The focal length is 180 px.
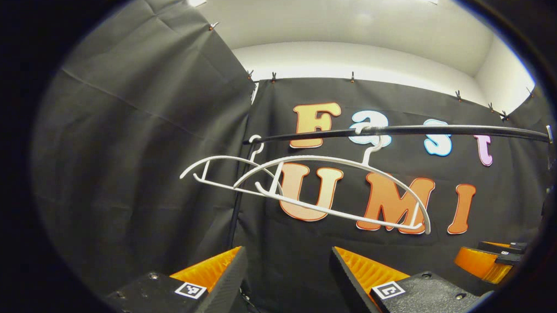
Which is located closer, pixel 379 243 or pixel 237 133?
pixel 379 243

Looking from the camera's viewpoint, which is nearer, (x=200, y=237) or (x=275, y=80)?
(x=200, y=237)

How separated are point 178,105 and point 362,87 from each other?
2.949ft

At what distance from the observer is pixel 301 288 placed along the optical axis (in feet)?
2.189

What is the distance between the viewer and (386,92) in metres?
0.739

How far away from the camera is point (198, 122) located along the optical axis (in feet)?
2.477

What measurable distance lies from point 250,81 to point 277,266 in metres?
1.296

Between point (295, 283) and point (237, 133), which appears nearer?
point (295, 283)

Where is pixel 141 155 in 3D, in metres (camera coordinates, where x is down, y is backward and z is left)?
(-0.012, -0.497, 0.502)

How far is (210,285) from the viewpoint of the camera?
0.256 feet

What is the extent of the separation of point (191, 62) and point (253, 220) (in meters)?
0.943

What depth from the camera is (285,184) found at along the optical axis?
82.9 centimetres

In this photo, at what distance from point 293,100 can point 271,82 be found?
23.7cm

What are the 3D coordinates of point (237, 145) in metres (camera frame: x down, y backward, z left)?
(-0.071, -0.992, 0.235)

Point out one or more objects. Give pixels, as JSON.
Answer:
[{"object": "dark rail", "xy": [434, 129]}]

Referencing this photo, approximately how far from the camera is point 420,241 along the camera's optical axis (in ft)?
1.663

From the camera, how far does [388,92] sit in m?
0.737

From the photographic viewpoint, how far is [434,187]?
0.525 metres
